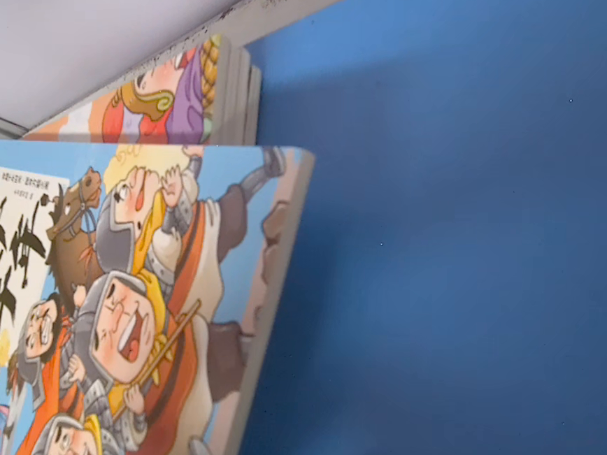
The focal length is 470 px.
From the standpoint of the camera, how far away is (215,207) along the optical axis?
0.335 feet

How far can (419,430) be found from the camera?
0.097 m

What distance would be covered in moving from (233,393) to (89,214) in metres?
0.079

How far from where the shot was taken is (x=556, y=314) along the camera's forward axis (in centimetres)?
9.1

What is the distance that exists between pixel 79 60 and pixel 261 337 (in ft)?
1.607

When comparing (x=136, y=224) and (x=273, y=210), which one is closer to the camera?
(x=273, y=210)

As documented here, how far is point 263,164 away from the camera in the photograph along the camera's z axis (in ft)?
0.319

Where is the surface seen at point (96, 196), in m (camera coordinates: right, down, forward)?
(-0.064, -0.009, 0.136)

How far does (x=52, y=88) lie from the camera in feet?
1.719

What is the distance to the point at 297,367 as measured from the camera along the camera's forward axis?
0.112 metres

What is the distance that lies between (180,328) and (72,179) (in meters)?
0.080

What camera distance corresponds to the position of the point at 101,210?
0.432 feet

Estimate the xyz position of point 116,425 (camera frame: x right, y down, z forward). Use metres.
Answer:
(-0.044, 0.044, 0.103)

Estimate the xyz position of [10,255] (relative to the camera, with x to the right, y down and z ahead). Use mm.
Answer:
(-120, 10, 170)

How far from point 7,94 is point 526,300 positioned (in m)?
0.628

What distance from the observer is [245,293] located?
9.1cm

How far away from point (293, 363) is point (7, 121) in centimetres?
67.0

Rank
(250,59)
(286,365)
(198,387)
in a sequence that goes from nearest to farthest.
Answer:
(198,387), (286,365), (250,59)

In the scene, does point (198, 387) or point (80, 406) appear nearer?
point (198, 387)

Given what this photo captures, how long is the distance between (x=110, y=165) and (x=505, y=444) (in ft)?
0.370

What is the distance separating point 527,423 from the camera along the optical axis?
0.293ft

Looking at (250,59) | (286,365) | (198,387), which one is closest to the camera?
(198,387)

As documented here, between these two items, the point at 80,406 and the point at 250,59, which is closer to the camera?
the point at 80,406
